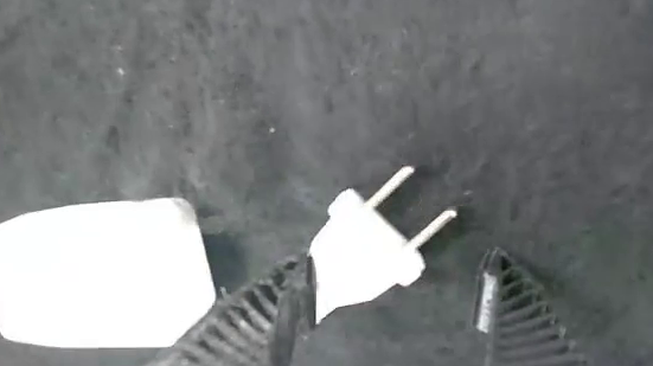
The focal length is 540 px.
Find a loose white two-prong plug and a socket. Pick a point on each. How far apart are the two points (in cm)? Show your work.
Loose white two-prong plug: pixel (370, 248), depth ≈ 11.9 cm
Socket: pixel (97, 270), depth ≈ 13.0 cm
Offset across the image ≈ 6.5 cm
Depth offset = 13.0 - 11.9 = 1.1 cm
Total distance = √(offset across the image² + depth offset²) = √(6.5² + 1.1²) = 6.6 cm
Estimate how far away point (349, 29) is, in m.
0.11
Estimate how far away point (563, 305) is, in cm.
12.2
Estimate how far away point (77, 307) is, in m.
0.13
